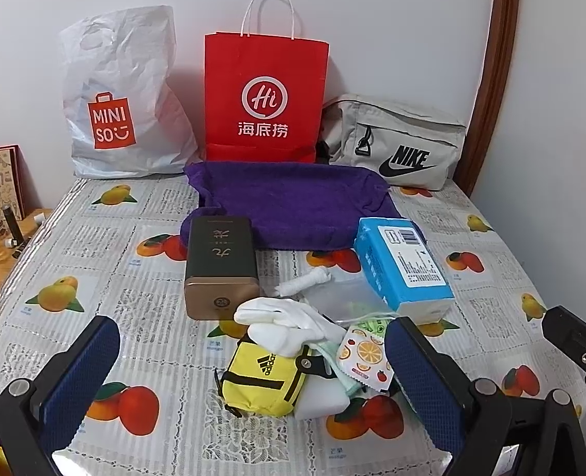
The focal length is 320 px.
Measured from the camera, the white Miniso bag at column 118, row 102 is 0.432 m away.
The extra depth of the red paper bag at column 266, row 96 over the fruit-print tablecloth at column 114, row 261 is 0.160 m.
The straight-line distance between the red paper bag at column 266, row 96 and the fruit-print tablecloth at column 114, row 261 is 0.395 m.
When the grey Nike bag at column 398, row 142 and the fruit-print face mask at column 361, row 358 are compared by camera distance, the farther is the grey Nike bag.
Relative to the camera, the blue tissue pack at column 403, row 270 sits at a depth of 0.383 m.
The z-distance from the camera to the white sponge at column 322, row 401 is 0.267 m.
